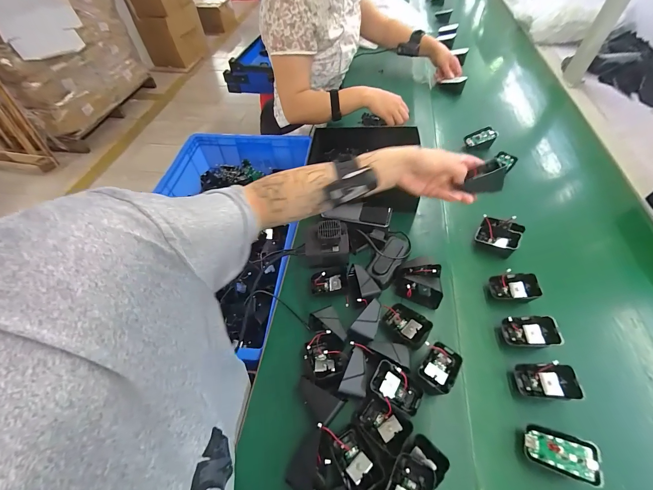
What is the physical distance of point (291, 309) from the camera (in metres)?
0.48

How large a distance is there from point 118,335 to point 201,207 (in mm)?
144

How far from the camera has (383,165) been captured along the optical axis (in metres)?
0.41

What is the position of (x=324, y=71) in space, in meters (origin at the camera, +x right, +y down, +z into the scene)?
(-0.006, -0.491, 0.796)

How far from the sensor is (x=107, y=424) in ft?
0.54

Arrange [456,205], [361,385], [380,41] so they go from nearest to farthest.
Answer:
1. [361,385]
2. [456,205]
3. [380,41]

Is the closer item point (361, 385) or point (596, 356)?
point (361, 385)

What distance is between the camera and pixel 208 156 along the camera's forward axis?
894 mm

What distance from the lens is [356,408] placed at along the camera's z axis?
0.39 metres

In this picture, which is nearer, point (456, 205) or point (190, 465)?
point (190, 465)

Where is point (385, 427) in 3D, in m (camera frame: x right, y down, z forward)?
(0.076, 0.234, 0.362)

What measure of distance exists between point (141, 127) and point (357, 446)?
2834 millimetres

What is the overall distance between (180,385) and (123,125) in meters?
2.81

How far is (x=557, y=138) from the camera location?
1.14 m

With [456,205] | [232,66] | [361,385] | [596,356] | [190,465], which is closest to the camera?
[190,465]

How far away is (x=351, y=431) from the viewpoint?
0.37 meters

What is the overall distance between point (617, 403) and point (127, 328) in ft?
1.92

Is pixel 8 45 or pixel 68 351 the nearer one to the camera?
pixel 68 351

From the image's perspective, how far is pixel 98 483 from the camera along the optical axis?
0.517 ft

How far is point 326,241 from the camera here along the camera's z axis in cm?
50.1

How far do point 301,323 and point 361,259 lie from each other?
0.17 m

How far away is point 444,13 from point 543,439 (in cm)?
168.4

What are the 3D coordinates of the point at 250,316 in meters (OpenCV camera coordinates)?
(-0.171, 0.161, 0.633)
